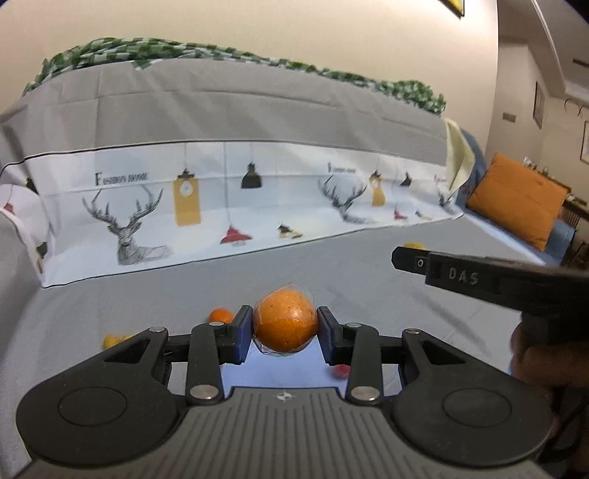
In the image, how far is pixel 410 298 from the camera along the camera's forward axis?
50.7 centimetres

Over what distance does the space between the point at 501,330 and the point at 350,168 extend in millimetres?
630

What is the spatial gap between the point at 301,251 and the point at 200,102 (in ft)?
1.43

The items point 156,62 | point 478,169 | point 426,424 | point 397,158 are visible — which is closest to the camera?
point 426,424

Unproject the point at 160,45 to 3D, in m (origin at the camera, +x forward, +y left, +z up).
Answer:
(0.514, 0.329, 0.521)

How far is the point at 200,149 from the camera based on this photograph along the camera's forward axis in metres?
0.60

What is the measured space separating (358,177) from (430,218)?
390mm

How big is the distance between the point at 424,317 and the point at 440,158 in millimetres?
930

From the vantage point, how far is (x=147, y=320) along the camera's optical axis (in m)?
0.38

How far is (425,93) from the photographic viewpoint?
1.00m

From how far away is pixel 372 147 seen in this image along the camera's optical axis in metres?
0.84

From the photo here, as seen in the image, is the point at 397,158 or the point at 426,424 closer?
the point at 426,424

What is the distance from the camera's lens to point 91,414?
1.65 inches

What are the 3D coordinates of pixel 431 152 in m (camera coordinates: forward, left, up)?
(1.024, -0.631, 0.405)

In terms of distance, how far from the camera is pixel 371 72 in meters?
0.90

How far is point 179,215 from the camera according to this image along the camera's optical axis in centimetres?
60.5

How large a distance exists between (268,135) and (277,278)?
377 mm

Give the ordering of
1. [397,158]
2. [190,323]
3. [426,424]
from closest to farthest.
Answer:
[426,424], [190,323], [397,158]

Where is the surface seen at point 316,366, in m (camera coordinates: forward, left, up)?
(0.347, -0.040, -0.164)

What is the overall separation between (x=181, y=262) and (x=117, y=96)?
42.0 centimetres

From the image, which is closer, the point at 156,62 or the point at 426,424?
the point at 426,424

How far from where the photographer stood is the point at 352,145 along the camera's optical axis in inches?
31.67

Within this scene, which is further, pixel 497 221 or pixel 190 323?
pixel 497 221
